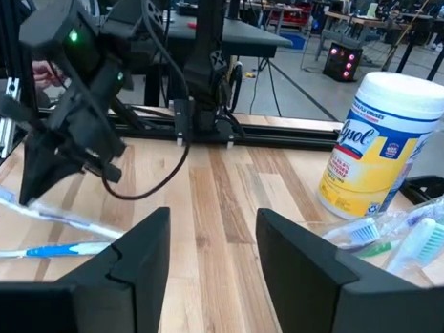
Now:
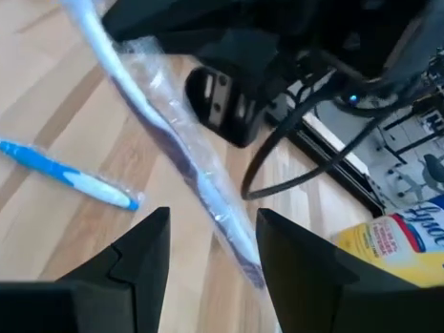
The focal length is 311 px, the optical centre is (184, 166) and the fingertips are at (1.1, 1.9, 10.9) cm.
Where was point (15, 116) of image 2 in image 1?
[32, 234]
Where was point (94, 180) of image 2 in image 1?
[89, 244]
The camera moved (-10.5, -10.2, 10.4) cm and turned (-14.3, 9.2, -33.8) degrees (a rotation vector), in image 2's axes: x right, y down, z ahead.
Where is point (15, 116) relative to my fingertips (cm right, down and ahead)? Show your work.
Same point in image 1: (32, 234)
Lens distortion: small
With the camera's turn undone = (32, 234) rotated by (14.3, -9.2, 33.8) degrees = (-27, 40)
Parallax in y = 40 - 116 = -76 px
Pixels from centre = 40 - 166 = -126 px
Depth = (focal length · move down - pixels from centre · move ahead) / parallax = (311 · (-10.2) - (-126) · 10.4) / (-76) = (-3172.2 - (-1310.4)) / (-76) = -1861.8 / (-76) = 24.5 cm
Right of the camera = (x - centre x) · depth / focal length = (15 - 184) · 24.5 / 311 = -13.3 cm
Down from the camera = (y - centre y) · depth / focal length = (116 - 166) · 24.5 / 311 = -3.9 cm
From the fingertips = (right, down, depth) - fingertips = (-13.3, -3.9, 24.5) - (1.1, 1.9, 10.9) = (-14.4, -5.8, 13.6) cm
Between the fingers? no
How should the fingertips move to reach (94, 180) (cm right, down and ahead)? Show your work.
Same point in image 1: (89, 244)
Lens distortion: small
With the camera's turn undone = (89, 244) rotated by (14.3, -9.2, 33.8) degrees = (28, 87)
Parallax in y = 87 - 180 = -93 px
Pixels from centre = 87 - 166 = -79 px
Depth = (focal length · move down - pixels from centre · move ahead) / parallax = (311 · (-10.2) - (-79) · 10.4) / (-93) = (-3172.2 - (-821.6)) / (-93) = -2350.6 / (-93) = 25.3 cm
Right of the camera = (x - centre x) · depth / focal length = (94 - 184) · 25.3 / 311 = -7.3 cm
Down from the camera = (y - centre y) · depth / focal length = (180 - 166) · 25.3 / 311 = 1.1 cm
From the fingertips = (right, down, depth) - fingertips = (-7.3, 1.1, 25.3) - (1.1, 1.9, 10.9) = (-8.4, -0.8, 14.4) cm
Between the fingers? no
